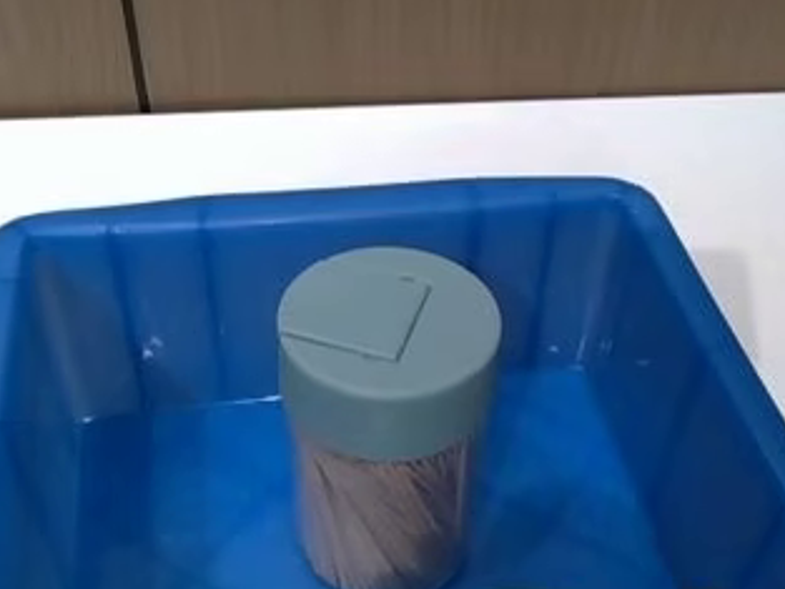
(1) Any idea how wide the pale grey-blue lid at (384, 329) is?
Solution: 1.8 in
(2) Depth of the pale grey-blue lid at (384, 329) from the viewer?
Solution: 8.3 in
